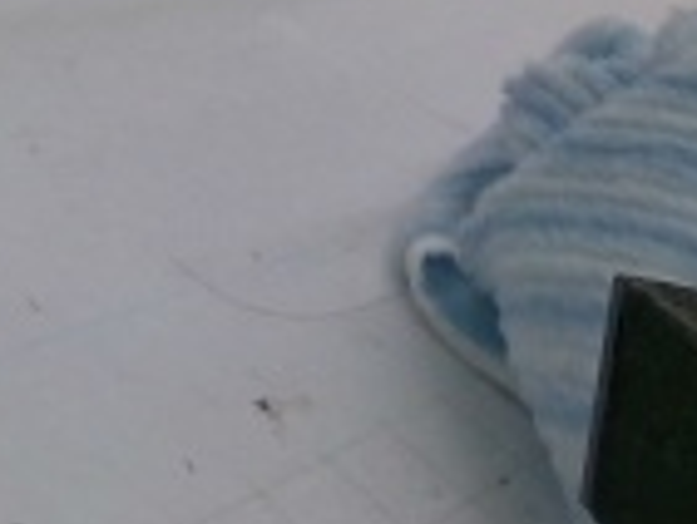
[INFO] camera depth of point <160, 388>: 23 cm
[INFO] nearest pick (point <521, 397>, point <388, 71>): point <521, 397>
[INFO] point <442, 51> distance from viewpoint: 44 cm
